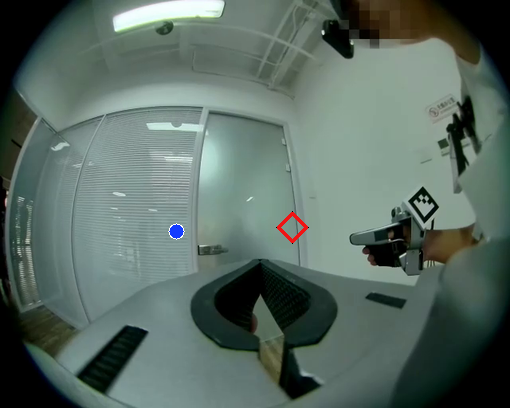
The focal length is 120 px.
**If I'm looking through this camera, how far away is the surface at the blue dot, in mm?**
721

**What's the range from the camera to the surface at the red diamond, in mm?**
1061

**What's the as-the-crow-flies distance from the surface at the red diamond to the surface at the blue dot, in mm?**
933

